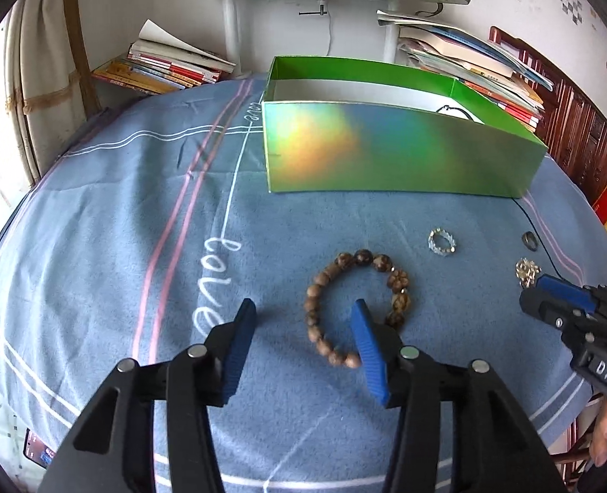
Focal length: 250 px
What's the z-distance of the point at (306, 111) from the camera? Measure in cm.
13.4 cm.
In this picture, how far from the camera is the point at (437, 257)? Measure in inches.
It's roughly 6.0 in from the lens.
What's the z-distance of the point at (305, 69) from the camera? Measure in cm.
Looks like 26.6 cm.
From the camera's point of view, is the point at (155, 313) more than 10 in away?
no
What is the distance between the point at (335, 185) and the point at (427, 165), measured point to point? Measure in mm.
75 mm
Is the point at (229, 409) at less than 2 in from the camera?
no
